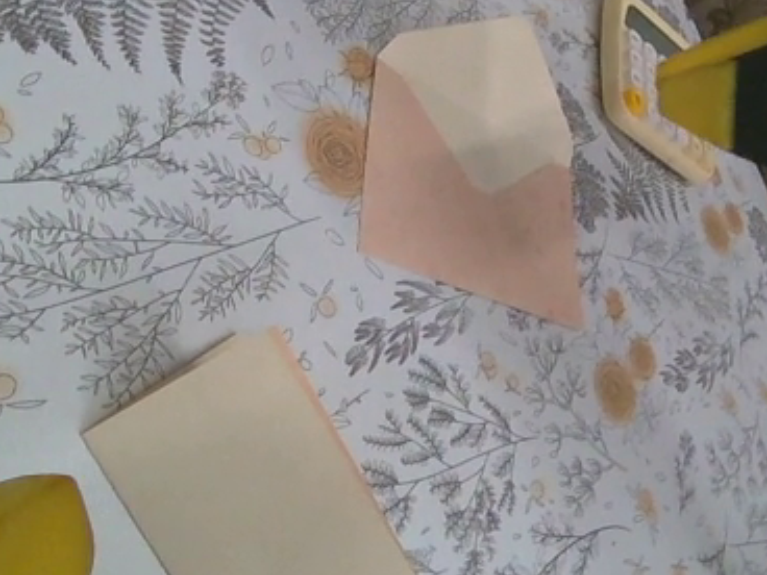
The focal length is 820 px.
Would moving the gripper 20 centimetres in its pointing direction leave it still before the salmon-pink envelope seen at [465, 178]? Yes
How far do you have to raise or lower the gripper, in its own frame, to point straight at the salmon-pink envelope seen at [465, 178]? Down by 10.9 centimetres
